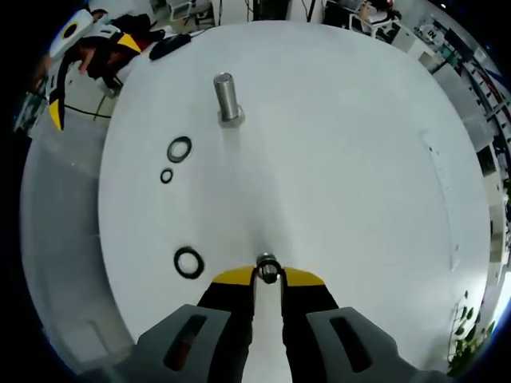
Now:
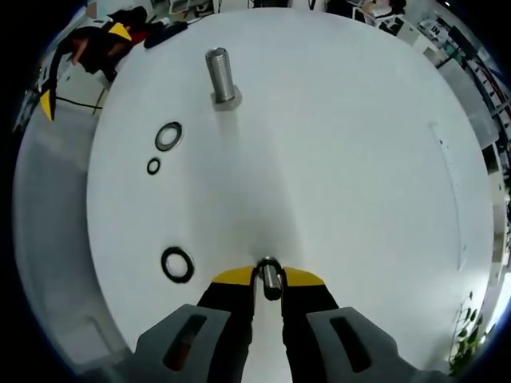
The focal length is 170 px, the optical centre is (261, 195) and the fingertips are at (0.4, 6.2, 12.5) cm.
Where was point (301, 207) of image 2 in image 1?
[297, 214]
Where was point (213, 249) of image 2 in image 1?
[220, 249]
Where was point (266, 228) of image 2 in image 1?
[266, 232]
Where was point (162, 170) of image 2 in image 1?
[174, 180]
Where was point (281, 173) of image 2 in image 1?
[279, 183]
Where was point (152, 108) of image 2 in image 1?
[161, 121]
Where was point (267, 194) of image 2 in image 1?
[267, 202]
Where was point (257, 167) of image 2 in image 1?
[258, 179]
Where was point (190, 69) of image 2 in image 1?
[195, 83]
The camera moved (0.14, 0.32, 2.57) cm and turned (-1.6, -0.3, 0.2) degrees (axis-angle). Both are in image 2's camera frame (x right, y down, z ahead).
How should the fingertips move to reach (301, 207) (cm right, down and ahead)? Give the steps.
Same point in image 1: (297, 214)
Lens distortion: small
Corrected for the turn = (297, 214) rotated by (1.6, 0.3, -0.2) degrees = (298, 209)
Disparity in x = 298 - 301 = -3 px, too small to triangulate
Depth ≈ 13.9 cm
Right of the camera ≈ 3.4 cm
Down from the camera ≈ 1.1 cm
From the fingertips = (right, down, depth) - fingertips = (3.4, 1.1, 13.9) - (0.4, 6.2, 12.5) = (3.0, -5.1, 1.4) cm
Between the fingers? no
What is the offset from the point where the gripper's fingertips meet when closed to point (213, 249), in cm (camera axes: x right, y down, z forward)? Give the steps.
Same point in image 1: (220, 249)
Lens distortion: small
Corrected for the turn = (220, 249) rotated by (1.6, 0.3, -0.2) degrees = (221, 244)
Disparity in x = 221 - 213 = 8 px, too small to triangulate
Depth ≈ 13.2 cm
Right of the camera ≈ -4.0 cm
Down from the camera ≈ 4.5 cm
From the fingertips = (right, down, depth) - fingertips = (-4.0, 4.5, 13.2) - (0.4, 6.2, 12.5) = (-4.4, -1.7, 0.7) cm
Between the fingers? maybe
